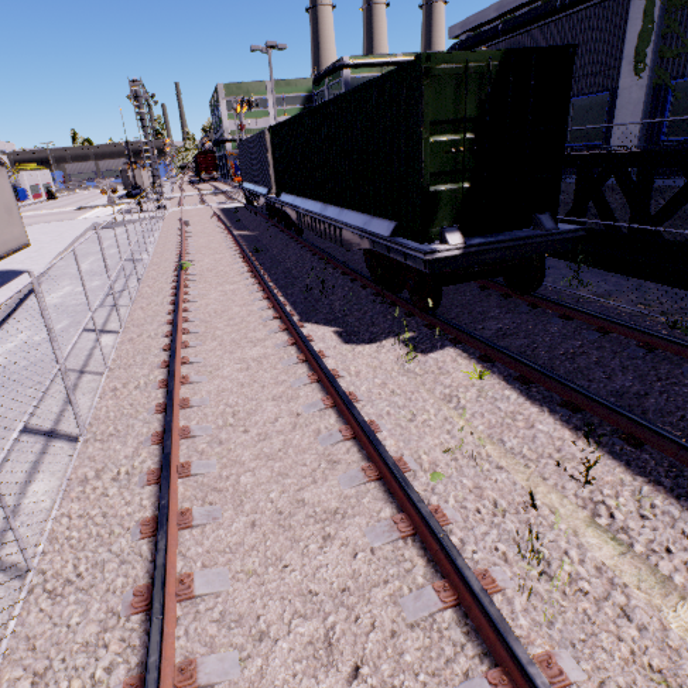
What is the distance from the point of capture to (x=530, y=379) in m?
5.95

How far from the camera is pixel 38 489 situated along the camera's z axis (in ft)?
15.4

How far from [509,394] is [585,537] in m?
2.08

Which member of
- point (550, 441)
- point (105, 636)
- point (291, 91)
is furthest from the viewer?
point (291, 91)

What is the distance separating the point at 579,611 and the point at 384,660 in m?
1.37

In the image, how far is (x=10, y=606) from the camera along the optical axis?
11.3ft

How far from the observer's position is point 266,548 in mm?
3708

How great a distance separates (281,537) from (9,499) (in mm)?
3144

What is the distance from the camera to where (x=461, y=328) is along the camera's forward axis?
7.24 metres

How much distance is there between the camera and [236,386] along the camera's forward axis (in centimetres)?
634

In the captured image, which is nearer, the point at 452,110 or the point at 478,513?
the point at 478,513

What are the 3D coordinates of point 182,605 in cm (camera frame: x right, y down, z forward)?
(-118, 189, 324)

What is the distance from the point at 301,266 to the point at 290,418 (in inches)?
324

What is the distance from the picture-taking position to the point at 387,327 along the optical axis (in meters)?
8.17

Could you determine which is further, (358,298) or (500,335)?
(358,298)

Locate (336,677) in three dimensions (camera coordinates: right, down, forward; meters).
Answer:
(-0.06, 2.02, 2.81)

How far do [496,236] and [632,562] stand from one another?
508 cm

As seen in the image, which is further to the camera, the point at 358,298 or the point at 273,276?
the point at 273,276

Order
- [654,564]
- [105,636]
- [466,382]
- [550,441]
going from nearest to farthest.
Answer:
[105,636] → [654,564] → [550,441] → [466,382]

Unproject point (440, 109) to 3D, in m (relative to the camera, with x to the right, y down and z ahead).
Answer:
(1.38, -3.44, 6.68)

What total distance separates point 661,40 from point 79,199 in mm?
73169

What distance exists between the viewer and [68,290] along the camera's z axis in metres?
14.2

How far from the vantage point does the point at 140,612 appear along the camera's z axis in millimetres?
3174
